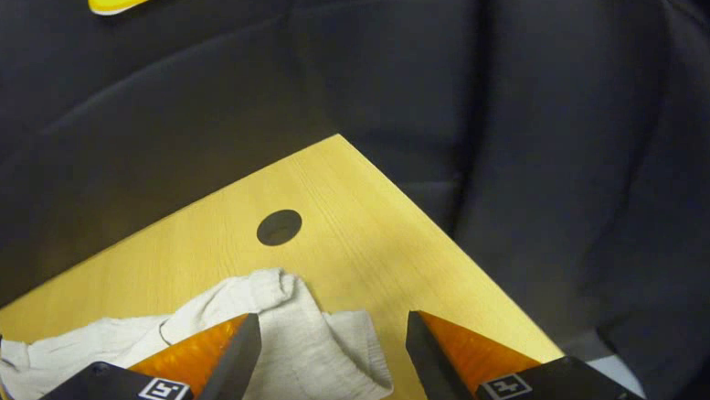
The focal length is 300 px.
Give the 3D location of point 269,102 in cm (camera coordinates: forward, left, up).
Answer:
(33.6, 10.5, 13.7)

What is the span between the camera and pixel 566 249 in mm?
445

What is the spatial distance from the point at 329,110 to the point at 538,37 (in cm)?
32.4

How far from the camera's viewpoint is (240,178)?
40.1cm

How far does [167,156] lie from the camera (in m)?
0.308

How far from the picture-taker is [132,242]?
0.347 m

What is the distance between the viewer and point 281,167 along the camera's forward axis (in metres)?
0.404

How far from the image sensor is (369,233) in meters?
0.279

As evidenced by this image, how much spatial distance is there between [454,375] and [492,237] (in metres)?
0.550

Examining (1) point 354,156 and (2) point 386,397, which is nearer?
(2) point 386,397

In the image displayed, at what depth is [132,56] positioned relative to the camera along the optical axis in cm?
19.6

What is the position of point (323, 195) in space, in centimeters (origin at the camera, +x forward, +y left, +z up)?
(33.8, 3.6, 0.6)

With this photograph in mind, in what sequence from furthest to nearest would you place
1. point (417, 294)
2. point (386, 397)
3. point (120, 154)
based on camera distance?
point (120, 154)
point (417, 294)
point (386, 397)

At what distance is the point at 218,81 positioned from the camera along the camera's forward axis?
0.915ft

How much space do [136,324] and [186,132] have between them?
0.855ft

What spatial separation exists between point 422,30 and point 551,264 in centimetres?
52.9

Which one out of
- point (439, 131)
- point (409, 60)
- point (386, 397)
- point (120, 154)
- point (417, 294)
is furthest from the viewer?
point (439, 131)

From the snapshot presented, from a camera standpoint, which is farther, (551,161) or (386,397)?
(551,161)

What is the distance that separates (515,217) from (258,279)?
18.84 inches

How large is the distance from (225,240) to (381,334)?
0.217 m

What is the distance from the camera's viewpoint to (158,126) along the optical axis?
0.897ft

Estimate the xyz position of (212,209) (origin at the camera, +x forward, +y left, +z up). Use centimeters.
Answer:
(36.6, 19.3, -1.5)

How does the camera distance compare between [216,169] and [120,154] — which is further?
[216,169]
